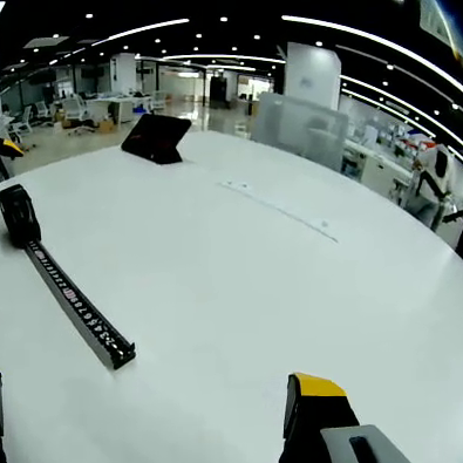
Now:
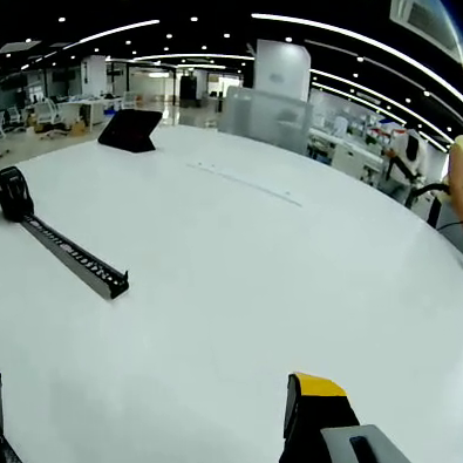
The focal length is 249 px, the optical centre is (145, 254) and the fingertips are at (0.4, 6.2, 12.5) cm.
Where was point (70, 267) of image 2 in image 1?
[71, 318]
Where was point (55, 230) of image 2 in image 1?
[60, 267]
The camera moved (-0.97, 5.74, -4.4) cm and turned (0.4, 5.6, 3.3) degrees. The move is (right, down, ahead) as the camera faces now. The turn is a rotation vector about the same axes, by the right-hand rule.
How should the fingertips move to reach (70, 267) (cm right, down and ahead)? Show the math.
Match in image 1: (71, 318)
Lens distortion: small
Without the rotation = (71, 318) rotated by (-0.4, -5.6, -3.3) degrees = (48, 327)
Parallax in y = 327 − 267 = 60 px
Pixels from centre = 327 − 254 = 73 px
Depth = (focal length × move down − pixels from centre × move ahead) / parallax = (249 × 5.74 − 73 × (-4.4)) / 60 = (1429.26 − (-321.2)) / 60 = 1750.46 / 60 = 29.2 cm
Right of the camera ≈ -9.0 cm
Down from the camera ≈ 1.6 cm
From the fingertips = (right, down, depth) − fingertips = (-9.0, 1.6, 29.2) − (0.4, 6.2, 12.5) = (-9.4, -4.6, 16.7) cm
Is that point where the fingertips would close? no
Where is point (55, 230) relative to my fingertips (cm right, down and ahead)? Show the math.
Match in image 1: (60, 267)
Lens distortion: small
Without the rotation = (60, 267) rotated by (-0.4, -5.6, -3.3) degrees = (33, 275)
Parallax in y = 275 − 230 = 45 px
Pixels from centre = 275 − 254 = 21 px
Depth = (focal length × move down − pixels from centre × move ahead) / parallax = (249 × 5.74 − 21 × (-4.4)) / 45 = (1429.26 − (-92.4)) / 45 = 1521.66 / 45 = 33.8 cm
Right of the camera ≈ -12.8 cm
Down from the camera ≈ -3.4 cm
From the fingertips = (right, down, depth) − fingertips = (-12.8, -3.4, 33.8) − (0.4, 6.2, 12.5) = (-13.2, -9.6, 21.3) cm
Is that point where the fingertips would close? no
